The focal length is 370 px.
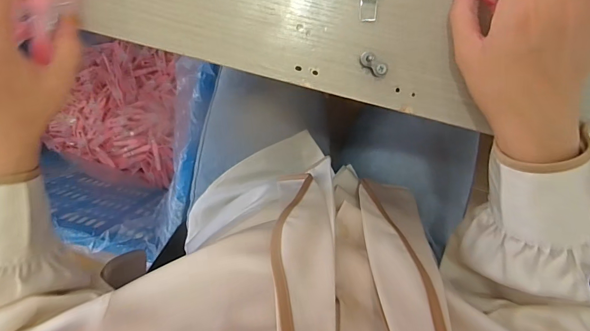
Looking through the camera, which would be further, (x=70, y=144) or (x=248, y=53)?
(x=70, y=144)

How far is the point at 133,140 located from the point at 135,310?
76.8 centimetres

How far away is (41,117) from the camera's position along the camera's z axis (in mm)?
285

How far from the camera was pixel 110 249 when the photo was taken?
0.688 metres

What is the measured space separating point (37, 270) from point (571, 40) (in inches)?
17.59

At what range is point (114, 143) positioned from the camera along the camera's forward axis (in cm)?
93.5

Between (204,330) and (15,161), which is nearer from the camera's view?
(204,330)

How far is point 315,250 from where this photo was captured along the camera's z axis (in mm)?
278

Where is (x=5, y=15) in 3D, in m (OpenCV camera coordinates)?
(-0.204, -0.106, 0.244)

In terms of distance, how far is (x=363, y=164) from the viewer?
0.526 metres

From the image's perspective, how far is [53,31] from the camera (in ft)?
0.915

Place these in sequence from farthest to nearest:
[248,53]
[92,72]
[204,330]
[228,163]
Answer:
1. [92,72]
2. [228,163]
3. [248,53]
4. [204,330]

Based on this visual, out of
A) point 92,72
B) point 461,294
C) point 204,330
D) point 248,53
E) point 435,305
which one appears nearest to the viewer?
point 204,330

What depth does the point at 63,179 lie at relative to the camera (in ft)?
2.980

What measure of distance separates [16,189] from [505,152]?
0.385 m

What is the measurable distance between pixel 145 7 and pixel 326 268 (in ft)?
0.831

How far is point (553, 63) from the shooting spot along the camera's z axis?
0.795 feet

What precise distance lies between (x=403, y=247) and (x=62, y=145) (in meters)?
0.941

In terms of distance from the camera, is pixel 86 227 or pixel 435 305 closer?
pixel 435 305

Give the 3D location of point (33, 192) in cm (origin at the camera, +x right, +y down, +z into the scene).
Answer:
(-22.4, 2.3, 30.6)

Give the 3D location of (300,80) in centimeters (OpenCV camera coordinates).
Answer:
(0.4, -7.1, 30.5)

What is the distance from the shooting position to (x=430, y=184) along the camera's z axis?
1.625 ft

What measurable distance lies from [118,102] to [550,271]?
2.982ft
